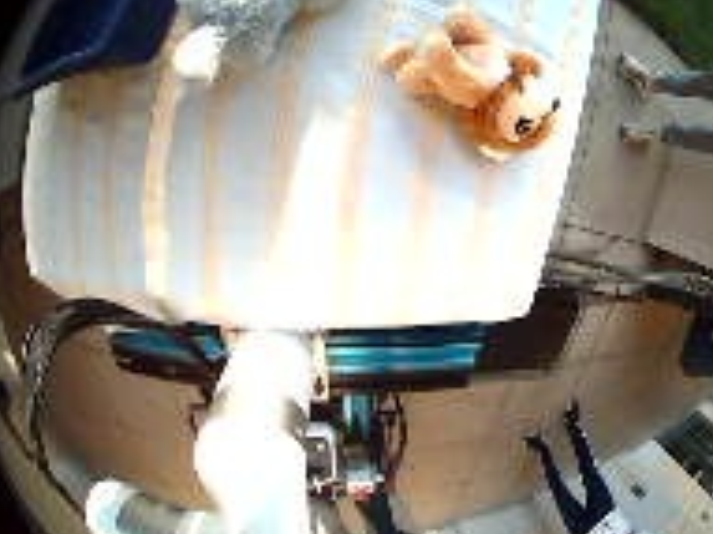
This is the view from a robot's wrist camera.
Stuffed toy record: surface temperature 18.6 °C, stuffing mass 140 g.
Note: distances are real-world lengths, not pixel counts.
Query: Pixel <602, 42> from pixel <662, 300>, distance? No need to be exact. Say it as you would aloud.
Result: one hundred forty-six centimetres
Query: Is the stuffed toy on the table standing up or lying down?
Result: The stuffed toy is lying down.
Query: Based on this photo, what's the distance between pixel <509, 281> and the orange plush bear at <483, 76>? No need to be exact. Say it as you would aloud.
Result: twenty-one centimetres
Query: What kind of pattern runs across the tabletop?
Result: Stripes
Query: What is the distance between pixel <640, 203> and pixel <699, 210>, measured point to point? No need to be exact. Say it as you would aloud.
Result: thirty-four centimetres
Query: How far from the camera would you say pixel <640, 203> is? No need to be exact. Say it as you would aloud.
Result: ninety-one centimetres
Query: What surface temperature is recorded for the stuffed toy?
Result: 18.6 °C
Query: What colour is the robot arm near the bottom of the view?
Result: The robot arm is white.
